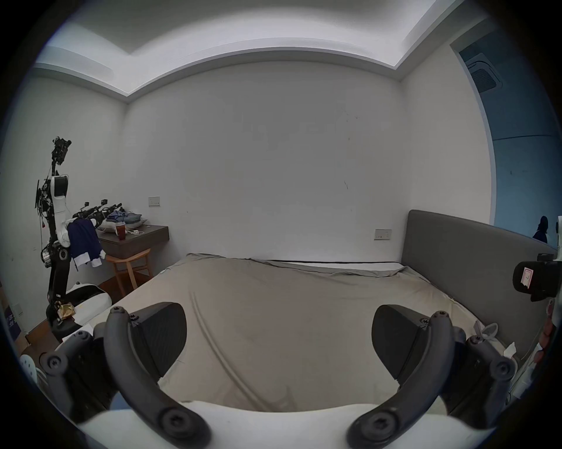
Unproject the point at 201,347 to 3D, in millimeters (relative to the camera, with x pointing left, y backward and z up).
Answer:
(297, -465, -459)

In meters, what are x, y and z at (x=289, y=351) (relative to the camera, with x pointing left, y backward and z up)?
(-0.028, -0.498, -0.467)

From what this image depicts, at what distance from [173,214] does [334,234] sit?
58.84 inches

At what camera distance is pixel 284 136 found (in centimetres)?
120.6

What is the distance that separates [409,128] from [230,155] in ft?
5.475

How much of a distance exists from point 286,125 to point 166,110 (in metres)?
1.302

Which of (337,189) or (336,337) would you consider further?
(337,189)

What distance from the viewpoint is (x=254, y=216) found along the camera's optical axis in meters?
1.343

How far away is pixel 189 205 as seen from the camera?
4.462 feet

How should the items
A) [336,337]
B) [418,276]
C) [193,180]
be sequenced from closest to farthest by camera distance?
[336,337], [418,276], [193,180]

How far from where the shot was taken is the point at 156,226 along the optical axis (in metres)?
1.385

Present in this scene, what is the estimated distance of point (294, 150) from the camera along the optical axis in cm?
122.4

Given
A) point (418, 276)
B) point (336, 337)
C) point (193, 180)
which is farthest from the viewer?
point (193, 180)

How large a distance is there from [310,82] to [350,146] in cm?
68.8

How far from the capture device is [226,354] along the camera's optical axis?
0.460 metres

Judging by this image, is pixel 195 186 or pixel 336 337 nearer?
pixel 336 337

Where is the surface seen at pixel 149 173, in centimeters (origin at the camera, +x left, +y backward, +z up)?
(137.2, -131.8, 53.8)

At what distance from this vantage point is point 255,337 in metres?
0.567

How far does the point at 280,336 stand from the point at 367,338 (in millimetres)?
364

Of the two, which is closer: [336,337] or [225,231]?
[336,337]

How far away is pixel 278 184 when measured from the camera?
128.2 cm

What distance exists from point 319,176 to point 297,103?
2.159ft

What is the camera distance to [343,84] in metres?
1.066
